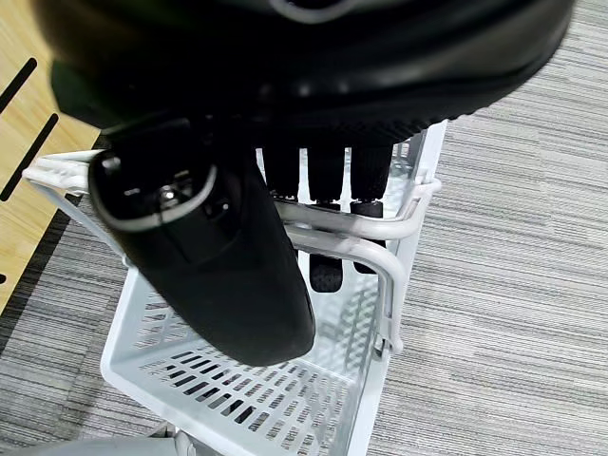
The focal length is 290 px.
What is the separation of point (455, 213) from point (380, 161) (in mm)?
726

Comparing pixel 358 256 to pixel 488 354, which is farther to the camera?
pixel 488 354

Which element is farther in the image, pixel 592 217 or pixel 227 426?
pixel 592 217

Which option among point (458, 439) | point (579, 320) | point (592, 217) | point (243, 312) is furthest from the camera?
point (592, 217)

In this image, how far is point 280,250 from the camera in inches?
3.00

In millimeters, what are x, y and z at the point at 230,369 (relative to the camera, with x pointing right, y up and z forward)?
(-81, -146, 314)

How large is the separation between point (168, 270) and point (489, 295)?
0.75 meters

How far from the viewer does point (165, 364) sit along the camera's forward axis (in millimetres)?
302

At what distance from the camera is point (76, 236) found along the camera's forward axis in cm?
67.1

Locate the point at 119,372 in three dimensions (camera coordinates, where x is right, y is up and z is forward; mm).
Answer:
(-181, -133, 279)

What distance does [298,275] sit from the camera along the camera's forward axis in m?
0.09

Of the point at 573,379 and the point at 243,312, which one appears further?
the point at 573,379

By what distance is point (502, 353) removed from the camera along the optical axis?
59.9cm

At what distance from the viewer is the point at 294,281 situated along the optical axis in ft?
0.28

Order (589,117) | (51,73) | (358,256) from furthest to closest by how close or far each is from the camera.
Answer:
(589,117), (358,256), (51,73)

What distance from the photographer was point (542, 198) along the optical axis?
758 mm

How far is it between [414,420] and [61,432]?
0.67 meters

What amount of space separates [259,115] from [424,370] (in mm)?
656

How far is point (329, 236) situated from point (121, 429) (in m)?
0.67

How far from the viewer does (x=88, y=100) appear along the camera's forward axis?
0.06 meters

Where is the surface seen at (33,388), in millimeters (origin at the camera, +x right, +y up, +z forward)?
(-529, -297, 549)

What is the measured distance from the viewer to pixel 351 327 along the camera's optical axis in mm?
444

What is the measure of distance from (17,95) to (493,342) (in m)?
1.02
